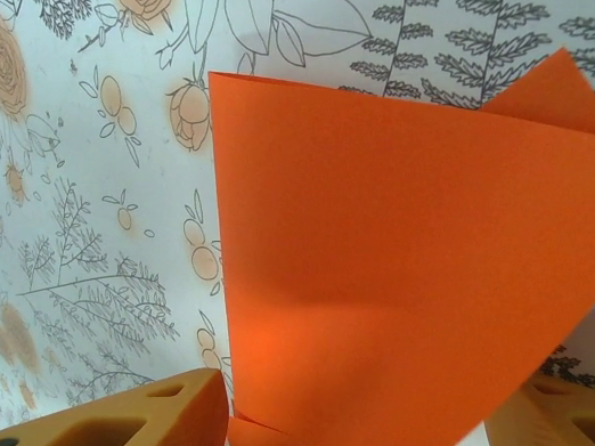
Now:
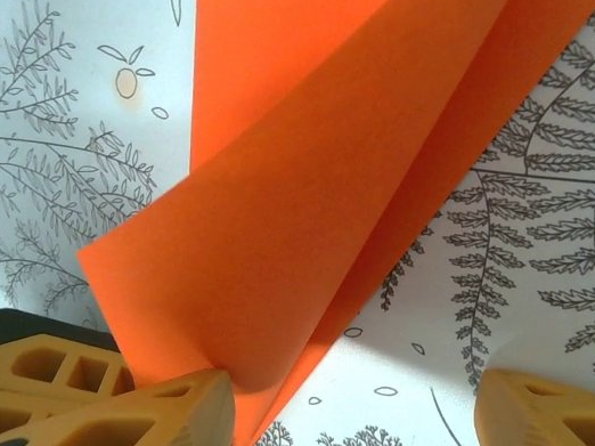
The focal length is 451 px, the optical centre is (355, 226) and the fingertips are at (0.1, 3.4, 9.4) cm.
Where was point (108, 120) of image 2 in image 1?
[123, 249]
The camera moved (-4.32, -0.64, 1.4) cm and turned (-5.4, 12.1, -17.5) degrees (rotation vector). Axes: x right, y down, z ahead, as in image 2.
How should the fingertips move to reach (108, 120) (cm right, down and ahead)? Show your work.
Match in image 1: (123, 249)
Lens distortion: small
With the camera's turn undone = (123, 249) rotated by (5.4, -12.1, 17.5) degrees = (-4, 109)
Shift in x = -4 - 108 = -112 px
Pixels from centre = -4 - 355 = -359 px
Depth = (focal length * move right - pixels from centre * move ahead) / shift = (451 * (-4.32) - (-359) * 1.4) / (-112) = (-1948.32 - (-502.6)) / (-112) = -1445.72 / (-112) = 12.9 cm
Right of the camera = (x - centre x) * depth / focal length = (108 - 355) * 12.9 / 451 = -7.1 cm
Down from the camera = (y - centre y) * depth / focal length = (120 - 226) * 12.9 / 451 = -3.0 cm
From the fingertips = (right, down, depth) - fingertips = (-7.1, -3.0, 12.9) - (0.1, 3.4, 9.4) = (-7.2, -6.4, 3.5) cm
Is that point where the fingertips would close? no
